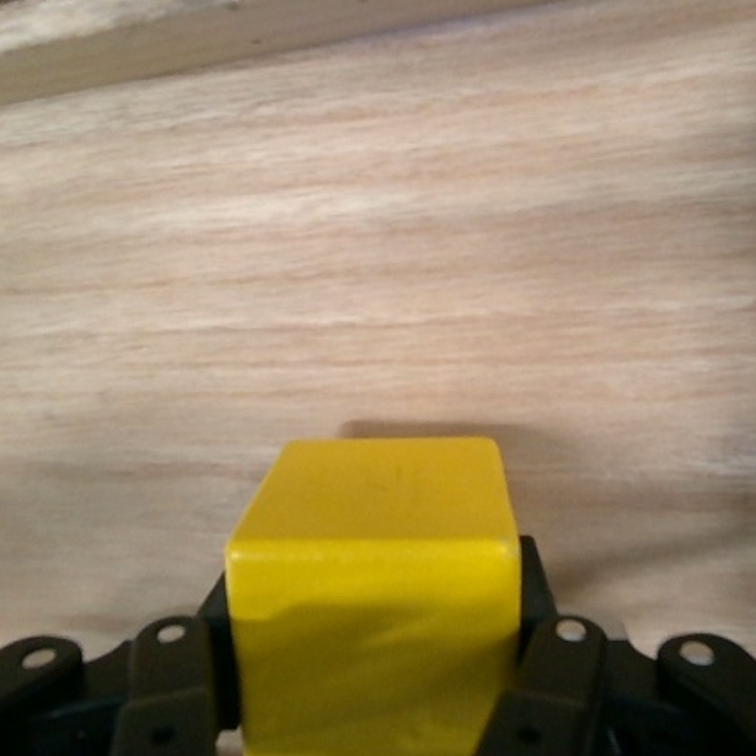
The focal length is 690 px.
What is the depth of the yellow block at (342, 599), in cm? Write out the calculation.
Real size: about 4.6 cm
Edges: (229, 599), (519, 599)
Apparent size = 519 - 229 = 290 px
Distance = focal length * real size / apparent size = 690 * 4.6 / 290 = 10.9 cm
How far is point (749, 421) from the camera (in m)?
0.16
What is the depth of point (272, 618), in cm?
11.0
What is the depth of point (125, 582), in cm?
19.9
